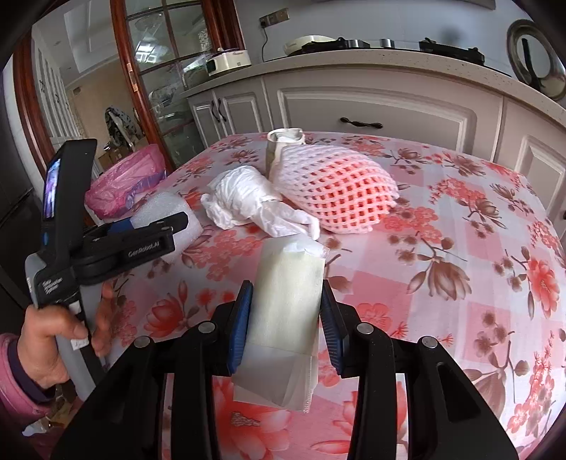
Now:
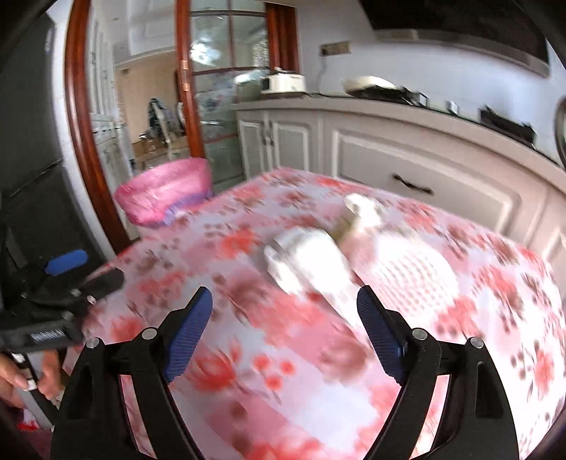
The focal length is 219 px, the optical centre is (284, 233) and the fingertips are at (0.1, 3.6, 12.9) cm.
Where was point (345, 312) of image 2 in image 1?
[277, 233]
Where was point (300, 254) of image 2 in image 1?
[225, 188]
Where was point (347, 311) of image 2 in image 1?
[279, 231]
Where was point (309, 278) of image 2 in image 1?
[238, 209]
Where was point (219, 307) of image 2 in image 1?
[169, 259]
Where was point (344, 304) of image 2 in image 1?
[274, 225]
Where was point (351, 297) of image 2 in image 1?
[276, 214]
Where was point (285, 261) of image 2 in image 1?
[215, 199]
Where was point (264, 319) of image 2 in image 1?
[207, 259]
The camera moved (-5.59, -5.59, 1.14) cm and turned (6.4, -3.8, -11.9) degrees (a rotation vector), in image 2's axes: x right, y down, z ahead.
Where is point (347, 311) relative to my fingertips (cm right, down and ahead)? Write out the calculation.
Same point in image 1: (279, 231)
Lens distortion: too large to triangulate
Depth: about 19.5 cm
Right of the camera: about 6.0 cm
Down from the camera: about 7.4 cm
Offset = (right, down, depth) - fingertips = (6.0, 7.4, 19.5) - (0.1, 3.6, 12.9) = (5.9, 3.8, 6.6) cm
Would the fingertips close on that exact spot? no
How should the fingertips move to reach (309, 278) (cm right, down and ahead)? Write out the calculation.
Same point in image 1: (238, 209)
Lens distortion: small
Corrected for the turn = (238, 209) rotated by (-6.4, 3.8, 11.9) degrees = (256, 226)
Shift in x = 256 - 309 = -53 px
Pixels from centre = 256 - 284 = -28 px
Depth = (focal length * move right - pixels from centre * move ahead) / shift = (219 * (-5.59) - (-28) * 1.14) / (-53) = (-1224.21 - (-31.92)) / (-53) = -1192.29 / (-53) = 22.5 cm
Right of the camera = (x - centre x) * depth / focal length = (309 - 284) * 22.5 / 219 = 2.6 cm
Down from the camera = (y - centre y) * depth / focal length = (278 - 233) * 22.5 / 219 = 4.6 cm
Offset = (right, down, depth) - fingertips = (2.6, 4.6, 22.5) - (0.1, 3.6, 12.9) = (2.5, 1.0, 9.6) cm
Would the fingertips close on that exact spot? no
